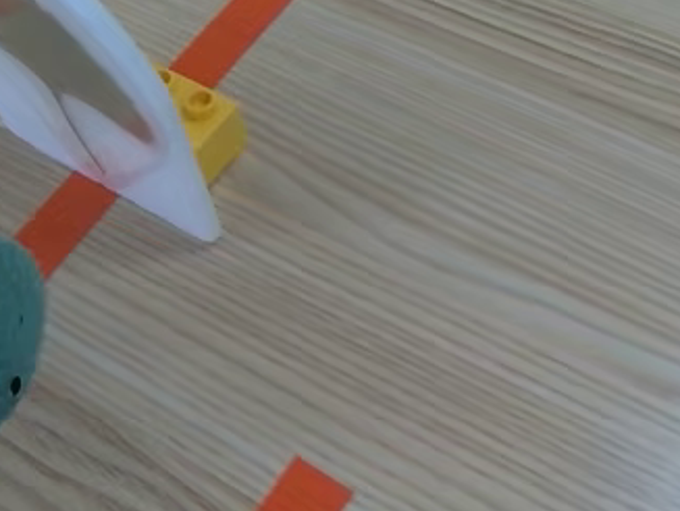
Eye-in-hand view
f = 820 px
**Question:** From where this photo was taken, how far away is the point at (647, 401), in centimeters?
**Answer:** 21.0 cm.

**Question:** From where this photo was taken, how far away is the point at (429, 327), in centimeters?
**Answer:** 23.1 cm.

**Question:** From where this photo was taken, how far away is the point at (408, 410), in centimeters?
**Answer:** 22.1 cm.

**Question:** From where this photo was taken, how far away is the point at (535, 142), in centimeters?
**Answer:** 25.4 cm.

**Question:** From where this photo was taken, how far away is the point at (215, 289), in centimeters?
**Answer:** 24.7 cm.

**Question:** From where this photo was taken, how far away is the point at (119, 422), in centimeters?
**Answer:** 23.2 cm.

